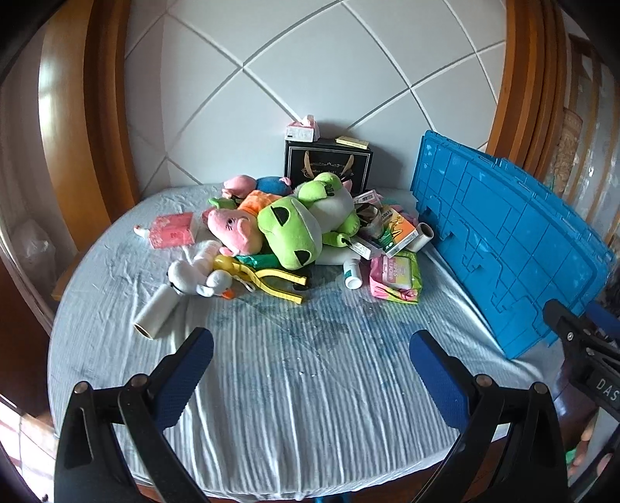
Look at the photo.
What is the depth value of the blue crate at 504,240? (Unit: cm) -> 34.2 cm
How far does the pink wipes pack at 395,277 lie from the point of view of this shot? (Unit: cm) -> 47.8 cm
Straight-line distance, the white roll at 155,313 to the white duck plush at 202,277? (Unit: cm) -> 11.4 cm
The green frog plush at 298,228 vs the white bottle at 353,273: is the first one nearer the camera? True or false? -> true
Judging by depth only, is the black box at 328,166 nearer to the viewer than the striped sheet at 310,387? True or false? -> false
